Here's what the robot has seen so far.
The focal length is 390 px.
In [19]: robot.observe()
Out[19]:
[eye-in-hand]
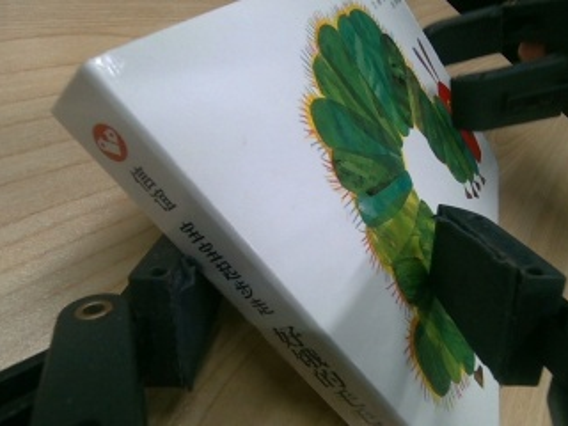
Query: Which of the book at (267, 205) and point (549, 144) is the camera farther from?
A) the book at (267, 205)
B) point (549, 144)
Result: B
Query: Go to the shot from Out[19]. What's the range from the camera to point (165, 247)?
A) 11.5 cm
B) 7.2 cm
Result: B
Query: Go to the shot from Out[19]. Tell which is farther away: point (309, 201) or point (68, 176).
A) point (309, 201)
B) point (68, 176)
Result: B
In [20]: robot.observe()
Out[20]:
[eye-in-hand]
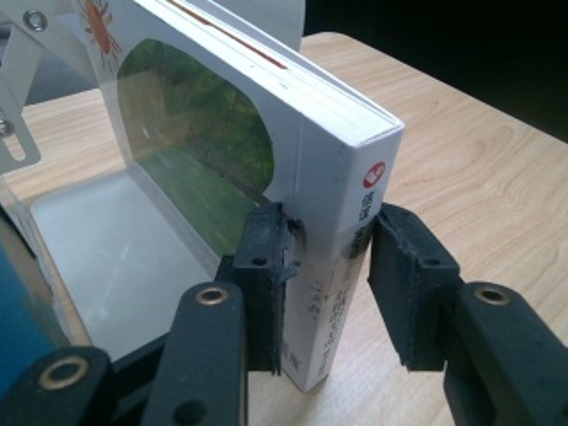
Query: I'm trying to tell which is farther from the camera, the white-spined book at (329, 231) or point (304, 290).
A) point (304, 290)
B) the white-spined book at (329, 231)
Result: A
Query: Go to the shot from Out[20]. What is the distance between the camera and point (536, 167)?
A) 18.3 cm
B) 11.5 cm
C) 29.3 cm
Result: C
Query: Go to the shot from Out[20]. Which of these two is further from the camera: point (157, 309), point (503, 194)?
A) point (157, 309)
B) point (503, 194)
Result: B
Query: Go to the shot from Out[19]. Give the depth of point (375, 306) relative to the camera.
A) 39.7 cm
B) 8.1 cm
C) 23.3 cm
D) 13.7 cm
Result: B
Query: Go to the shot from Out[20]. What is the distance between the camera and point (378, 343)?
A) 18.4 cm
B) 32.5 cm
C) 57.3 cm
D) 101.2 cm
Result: A
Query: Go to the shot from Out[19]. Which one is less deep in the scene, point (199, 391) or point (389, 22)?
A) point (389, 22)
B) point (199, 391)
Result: B
